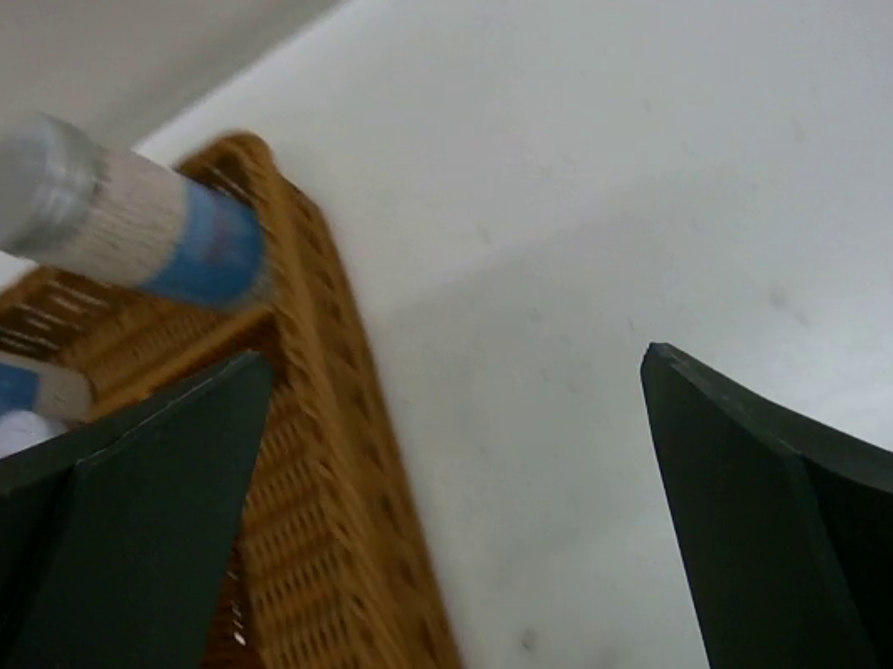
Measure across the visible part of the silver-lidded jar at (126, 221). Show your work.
Actual span ~ 5.6 cm
Edge pixels: (106, 281), (147, 161)
Apparent span = sqrt((147 - 106)**2 + (281 - 161)**2) = 127 px
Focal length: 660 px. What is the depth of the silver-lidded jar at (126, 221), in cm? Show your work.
Depth = focal length * actual span / apparent span = 660 * 5.6 / 127 = 29.1 cm
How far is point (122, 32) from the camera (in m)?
0.48
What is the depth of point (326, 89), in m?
0.45
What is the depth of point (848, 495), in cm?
6.7
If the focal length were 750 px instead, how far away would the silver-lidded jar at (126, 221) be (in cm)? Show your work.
Depth = focal length * actual span / apparent span = 750 * 5.6 / 127 = 33.1 cm
